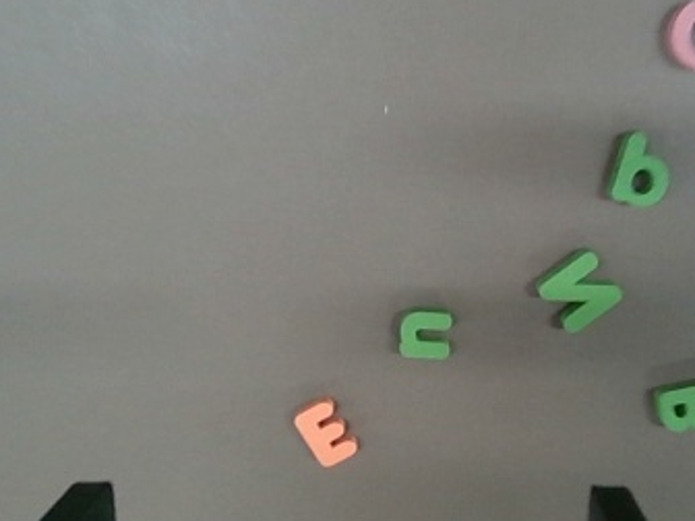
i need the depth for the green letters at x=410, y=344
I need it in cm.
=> About 38.7 centimeters
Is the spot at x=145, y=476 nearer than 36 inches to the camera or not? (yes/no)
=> Yes
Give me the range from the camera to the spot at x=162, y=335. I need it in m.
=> About 0.401 meters
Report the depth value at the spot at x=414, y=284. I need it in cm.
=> About 38.9 centimeters
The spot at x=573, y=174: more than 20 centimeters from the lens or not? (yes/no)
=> Yes
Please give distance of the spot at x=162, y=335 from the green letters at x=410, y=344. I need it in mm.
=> About 121 millimeters
